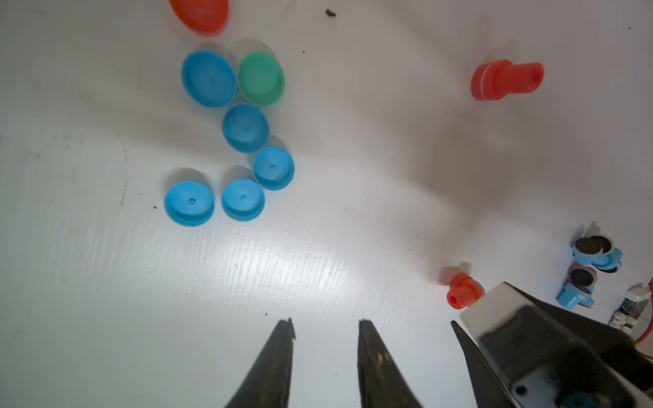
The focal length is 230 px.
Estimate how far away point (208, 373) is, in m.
0.18
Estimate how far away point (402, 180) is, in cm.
18.7
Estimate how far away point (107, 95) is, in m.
0.11
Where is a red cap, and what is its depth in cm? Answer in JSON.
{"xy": [199, 13], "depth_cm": 11.3}
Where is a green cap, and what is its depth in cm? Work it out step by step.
Location: (262, 78)
Edge pixels: (237, 78), (284, 78)
Span in the image = 284 - 237 = 47 px
Real span ≈ 2.6 cm
Depth = focal length × real span / span in the image = 230 × 2.6 / 47 = 12.7 cm
